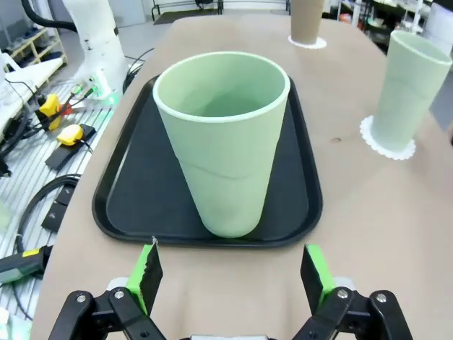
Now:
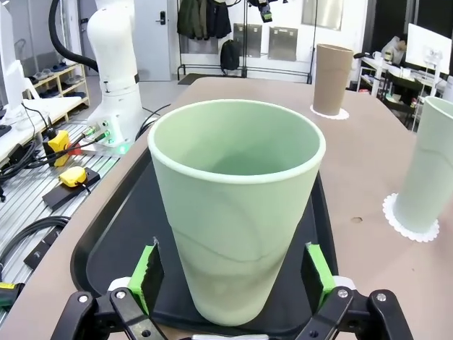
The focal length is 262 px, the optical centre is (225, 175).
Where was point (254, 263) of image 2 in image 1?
[246, 180]
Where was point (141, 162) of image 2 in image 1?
[136, 110]
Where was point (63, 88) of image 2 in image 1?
[38, 52]
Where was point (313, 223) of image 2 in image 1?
[296, 146]
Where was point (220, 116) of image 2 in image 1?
[206, 67]
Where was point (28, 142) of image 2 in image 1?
[19, 114]
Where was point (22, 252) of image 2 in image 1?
[37, 218]
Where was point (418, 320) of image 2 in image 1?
[396, 230]
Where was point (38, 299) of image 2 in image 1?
[69, 250]
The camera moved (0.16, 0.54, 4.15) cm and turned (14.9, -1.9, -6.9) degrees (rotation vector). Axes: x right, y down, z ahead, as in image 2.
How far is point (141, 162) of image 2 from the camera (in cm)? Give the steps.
Same point in image 1: (136, 110)
Lens distortion: too large to triangulate
Depth by eye ≈ 37.6 cm
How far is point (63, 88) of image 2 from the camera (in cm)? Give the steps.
Same point in image 1: (38, 52)
Lens distortion: too large to triangulate
Depth by eye ≈ 255.1 cm
